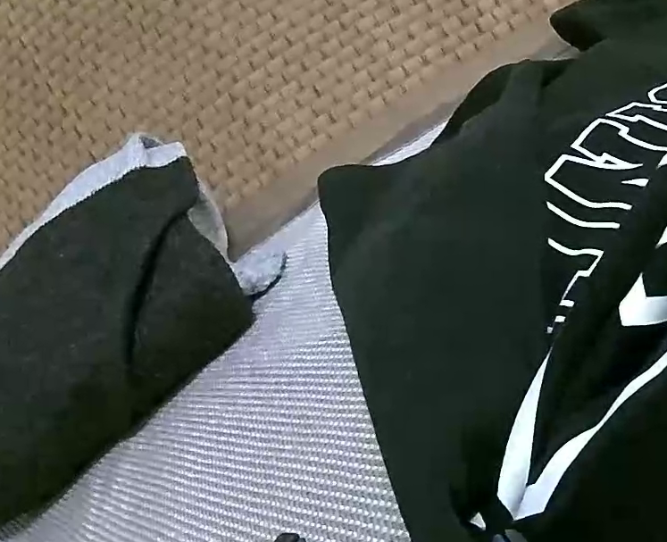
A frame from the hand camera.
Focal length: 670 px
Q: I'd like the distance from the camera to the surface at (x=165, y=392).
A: Depth: 0.361 m.
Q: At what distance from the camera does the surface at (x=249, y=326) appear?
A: Roughly 0.371 m.
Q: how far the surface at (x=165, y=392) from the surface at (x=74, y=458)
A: 0.067 m
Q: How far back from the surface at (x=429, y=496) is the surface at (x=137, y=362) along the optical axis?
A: Looks like 0.188 m.
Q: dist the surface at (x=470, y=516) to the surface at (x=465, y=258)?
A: I get 0.086 m.
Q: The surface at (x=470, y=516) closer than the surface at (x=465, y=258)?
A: yes
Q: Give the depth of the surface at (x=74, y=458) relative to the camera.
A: 0.356 m or so.
